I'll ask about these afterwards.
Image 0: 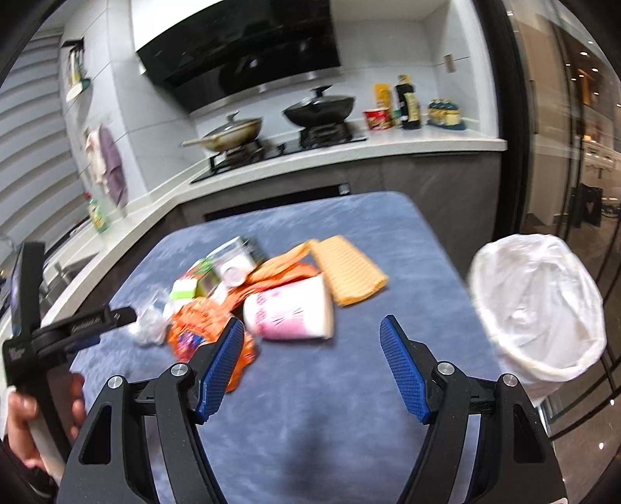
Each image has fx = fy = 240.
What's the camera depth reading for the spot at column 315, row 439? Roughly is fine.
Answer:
163 mm
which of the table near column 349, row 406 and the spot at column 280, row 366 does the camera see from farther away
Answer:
the spot at column 280, row 366
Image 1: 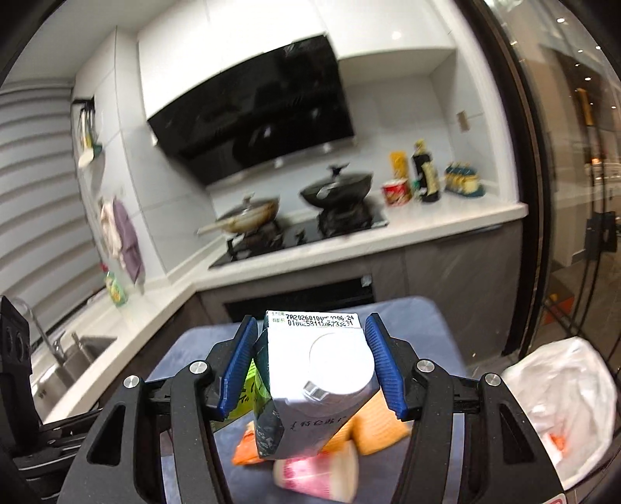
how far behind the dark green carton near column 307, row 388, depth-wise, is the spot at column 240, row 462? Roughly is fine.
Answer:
136 mm
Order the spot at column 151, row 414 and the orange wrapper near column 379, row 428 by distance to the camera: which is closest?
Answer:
the spot at column 151, row 414
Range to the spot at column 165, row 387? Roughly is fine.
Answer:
65 mm
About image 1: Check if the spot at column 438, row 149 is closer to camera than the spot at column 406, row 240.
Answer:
no
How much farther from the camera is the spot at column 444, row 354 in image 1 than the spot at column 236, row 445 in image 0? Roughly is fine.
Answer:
169 mm
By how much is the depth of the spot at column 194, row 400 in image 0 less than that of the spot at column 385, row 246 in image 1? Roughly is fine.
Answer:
664 mm
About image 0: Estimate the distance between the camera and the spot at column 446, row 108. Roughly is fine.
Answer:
782 mm
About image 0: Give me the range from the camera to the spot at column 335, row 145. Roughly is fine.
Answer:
789 mm
